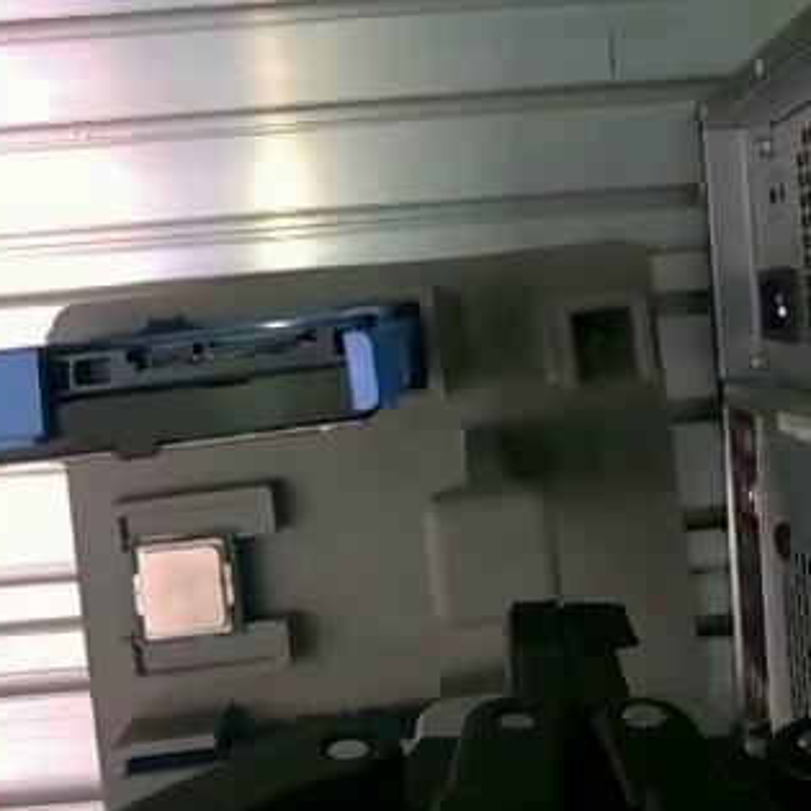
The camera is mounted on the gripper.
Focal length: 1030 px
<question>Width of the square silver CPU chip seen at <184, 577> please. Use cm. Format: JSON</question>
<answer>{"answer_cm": 3.4}</answer>
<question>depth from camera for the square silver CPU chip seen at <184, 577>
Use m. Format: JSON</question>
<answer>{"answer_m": 0.353}</answer>
